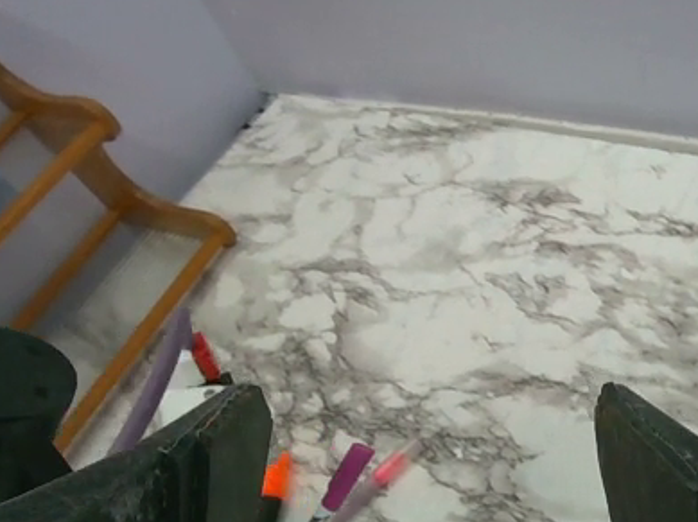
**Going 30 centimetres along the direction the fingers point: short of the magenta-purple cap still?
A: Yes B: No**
B: No

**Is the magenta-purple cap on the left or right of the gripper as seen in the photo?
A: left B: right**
A: left

